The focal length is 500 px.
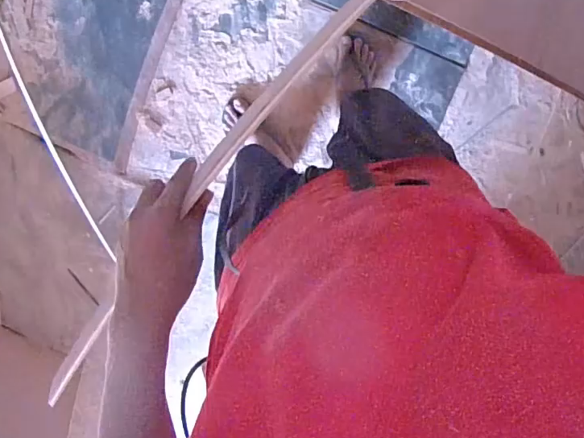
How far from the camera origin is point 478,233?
13.39 inches

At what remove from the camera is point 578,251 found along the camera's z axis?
160.1 centimetres

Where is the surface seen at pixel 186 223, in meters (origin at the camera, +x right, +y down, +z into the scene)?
(-0.098, 0.006, 0.454)

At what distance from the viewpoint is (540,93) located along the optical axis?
4.395 ft

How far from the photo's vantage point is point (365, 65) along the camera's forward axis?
1281mm

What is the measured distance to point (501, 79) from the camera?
4.285ft

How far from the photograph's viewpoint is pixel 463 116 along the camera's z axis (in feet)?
4.405

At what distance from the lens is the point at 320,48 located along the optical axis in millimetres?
399

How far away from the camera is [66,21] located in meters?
1.216

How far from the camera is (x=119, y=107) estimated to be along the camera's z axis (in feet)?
4.308
